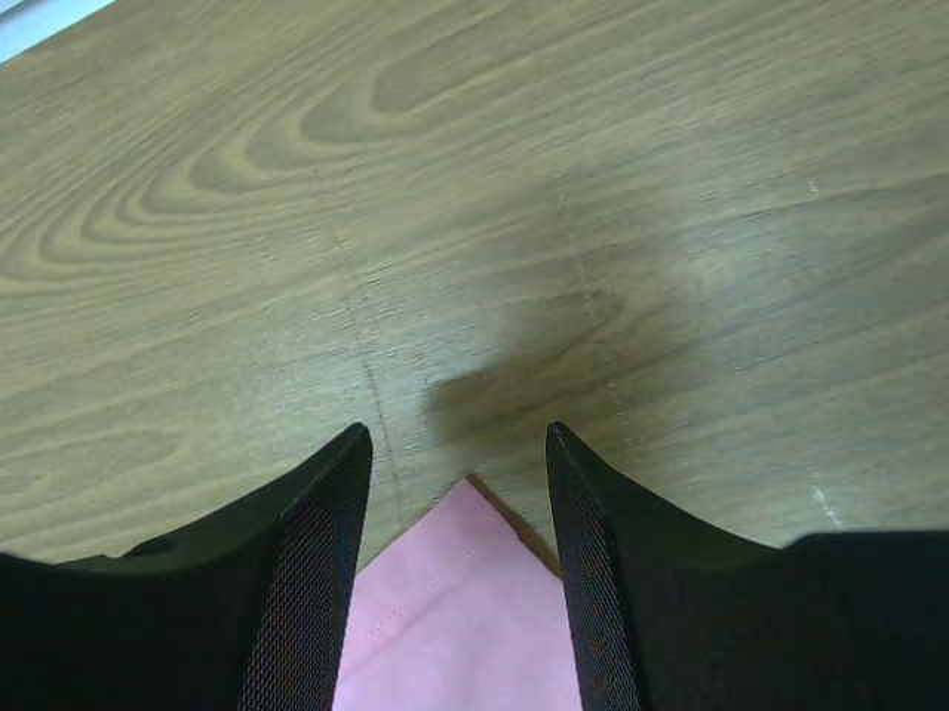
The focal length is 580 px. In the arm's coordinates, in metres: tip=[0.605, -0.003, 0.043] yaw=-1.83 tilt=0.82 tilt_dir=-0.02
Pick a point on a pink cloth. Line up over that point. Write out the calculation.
Pink cloth: pixel (455, 628)
Spot straight below the gripper: (475, 420)
Offset right in the picture: about -0.008 m
Offset up in the picture: about -0.066 m
Picture right, in the arm's axes = (cos(yaw), sin(yaw)) = (cos(-1.83), sin(-1.83)) = (-0.256, -0.967)
Picture up, in the arm's axes = (-sin(yaw), cos(yaw)) = (0.967, -0.256)
Move = offset right * picture right + offset up * picture up = -0.008 * (-0.256, -0.967) + (-0.066) * (0.967, -0.256) = (-0.062, 0.025) m
Target = tip + move = (0.605, -0.003) + (-0.062, 0.025) = (0.543, 0.022) m
Length of the move = sqrt((-0.062)^2 + 0.025^2) = 0.067 m
Lined up to begin with (within 0.02 m)? 0.067 >= 0.02, so no
